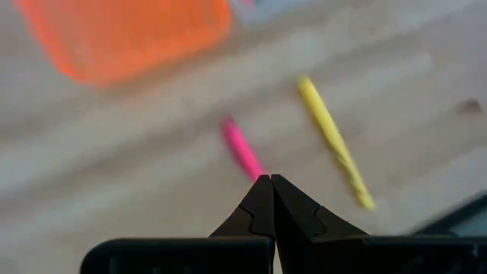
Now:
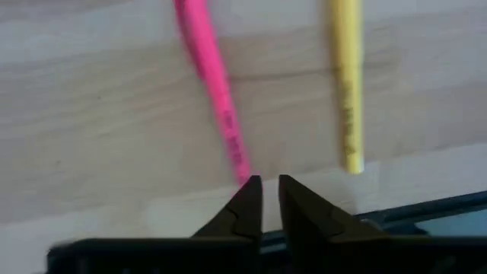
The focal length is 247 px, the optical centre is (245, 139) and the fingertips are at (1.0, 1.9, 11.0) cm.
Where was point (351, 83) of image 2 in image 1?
[338, 147]
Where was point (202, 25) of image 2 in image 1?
[242, 142]
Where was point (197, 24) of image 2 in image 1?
[239, 142]
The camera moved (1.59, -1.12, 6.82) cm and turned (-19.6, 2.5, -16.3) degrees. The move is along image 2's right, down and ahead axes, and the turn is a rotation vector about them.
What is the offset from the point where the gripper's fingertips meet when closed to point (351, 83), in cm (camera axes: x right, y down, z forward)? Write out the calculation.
In image 1: (338, 147)
Lens distortion: small
With the camera's turn undone = (338, 147) rotated by (19.6, -2.5, 16.3) degrees = (335, 87)
Disparity in x = 335 − 351 = -16 px
Pixels from centre = 335 − 245 = 90 px
Depth = (focal length × move right − pixels from centre × move ahead) / disparity = (247 × 1.59 − 90 × 6.82) / (-16) = (392.73 − 613.8) / (-16) = -221.07 / (-16) = 13.8 cm
Right of the camera = (x − centre x) × depth / focal length = (351 − 245) × 13.8 / 247 = 5.9 cm
Down from the camera = (y − centre y) × depth / focal length = (83 − 139) × 13.8 / 247 = -3.1 cm
Offset = (right, down, depth) − fingertips = (5.9, -3.1, 13.8) − (1.0, 1.9, 11.0) = (4.9, -5.0, 2.8) cm
Between the fingers? no
